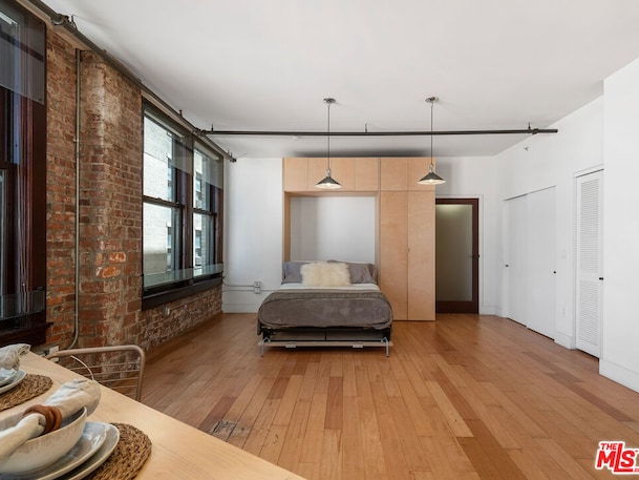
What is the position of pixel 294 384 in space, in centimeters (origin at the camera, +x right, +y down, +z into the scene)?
(-23, 129, 318)

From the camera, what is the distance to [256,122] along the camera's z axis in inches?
187

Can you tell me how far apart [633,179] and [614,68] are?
1.04 metres

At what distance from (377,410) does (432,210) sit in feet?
12.6

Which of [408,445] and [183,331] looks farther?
[183,331]

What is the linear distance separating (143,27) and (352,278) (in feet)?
13.4

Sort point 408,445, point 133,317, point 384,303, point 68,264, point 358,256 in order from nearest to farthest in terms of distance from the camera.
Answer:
point 408,445 < point 68,264 < point 133,317 < point 384,303 < point 358,256

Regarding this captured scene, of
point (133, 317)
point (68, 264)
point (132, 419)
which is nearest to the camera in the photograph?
point (132, 419)

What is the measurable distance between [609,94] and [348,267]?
3636 millimetres

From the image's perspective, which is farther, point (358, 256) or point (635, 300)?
point (358, 256)

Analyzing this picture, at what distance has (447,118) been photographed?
4.52 m

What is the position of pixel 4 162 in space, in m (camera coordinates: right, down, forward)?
(-2.12, -0.52, 2.36)

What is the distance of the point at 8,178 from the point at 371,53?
9.40 feet

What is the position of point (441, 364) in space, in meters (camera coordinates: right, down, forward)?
(1.26, 1.30, 3.71)

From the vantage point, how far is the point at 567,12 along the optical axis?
247 centimetres

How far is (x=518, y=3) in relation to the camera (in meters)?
2.39

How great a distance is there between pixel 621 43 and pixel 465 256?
159 inches

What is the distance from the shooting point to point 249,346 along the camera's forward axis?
4.36 m

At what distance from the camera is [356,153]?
6128 millimetres

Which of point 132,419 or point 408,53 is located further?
point 408,53

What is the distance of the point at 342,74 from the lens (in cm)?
336

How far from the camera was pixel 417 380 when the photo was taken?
3.29 metres

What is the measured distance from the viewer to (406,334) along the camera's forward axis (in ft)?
16.3
